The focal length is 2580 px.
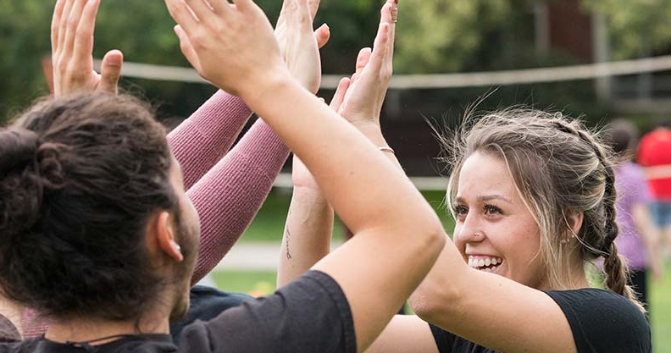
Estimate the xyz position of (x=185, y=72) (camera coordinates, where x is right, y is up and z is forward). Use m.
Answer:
(-2.12, 1.48, 36.60)

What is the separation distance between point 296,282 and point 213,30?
37cm

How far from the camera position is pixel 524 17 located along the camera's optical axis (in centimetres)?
5526

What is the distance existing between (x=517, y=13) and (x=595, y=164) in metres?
46.1

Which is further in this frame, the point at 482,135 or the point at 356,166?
the point at 482,135

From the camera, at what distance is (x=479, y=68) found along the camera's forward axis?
53.0 meters

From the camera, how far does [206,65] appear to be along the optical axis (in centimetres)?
362

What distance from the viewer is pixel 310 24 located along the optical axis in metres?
4.31

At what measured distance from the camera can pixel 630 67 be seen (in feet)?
89.6

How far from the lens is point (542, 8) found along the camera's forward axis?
5763 cm

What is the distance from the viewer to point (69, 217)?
11.3ft

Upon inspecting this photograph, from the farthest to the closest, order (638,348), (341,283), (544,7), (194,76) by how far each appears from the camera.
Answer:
(544,7)
(194,76)
(638,348)
(341,283)

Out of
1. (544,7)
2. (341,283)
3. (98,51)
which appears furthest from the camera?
(544,7)

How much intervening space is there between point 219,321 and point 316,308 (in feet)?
0.51

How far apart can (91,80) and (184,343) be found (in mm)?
1373

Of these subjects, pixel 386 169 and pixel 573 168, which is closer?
pixel 386 169

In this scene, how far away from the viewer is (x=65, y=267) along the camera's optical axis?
351 cm

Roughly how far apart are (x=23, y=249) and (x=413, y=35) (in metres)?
44.3

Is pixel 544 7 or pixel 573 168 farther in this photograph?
pixel 544 7

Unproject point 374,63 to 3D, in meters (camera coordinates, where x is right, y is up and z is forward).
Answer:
(0.07, 0.19, 4.41)

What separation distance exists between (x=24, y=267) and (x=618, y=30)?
44846mm

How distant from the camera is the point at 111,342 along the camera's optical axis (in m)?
3.60

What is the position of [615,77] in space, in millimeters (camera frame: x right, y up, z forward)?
(6521, 2310, 59927)
